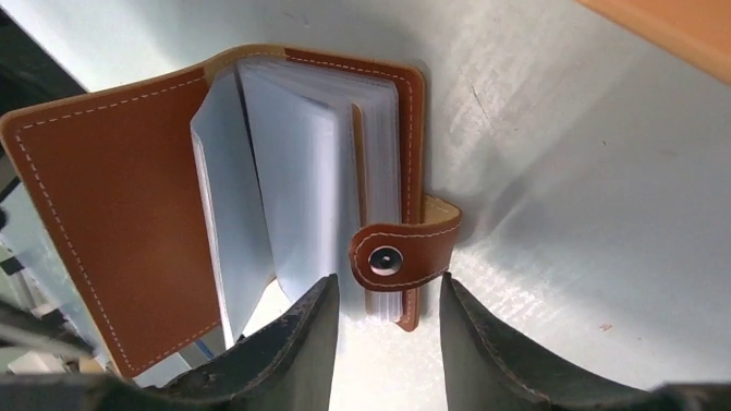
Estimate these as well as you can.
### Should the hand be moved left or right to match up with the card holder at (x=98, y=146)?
left

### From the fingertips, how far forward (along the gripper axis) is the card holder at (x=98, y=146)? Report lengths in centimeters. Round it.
2 centimeters

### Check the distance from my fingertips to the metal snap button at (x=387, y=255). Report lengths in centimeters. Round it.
2 centimeters

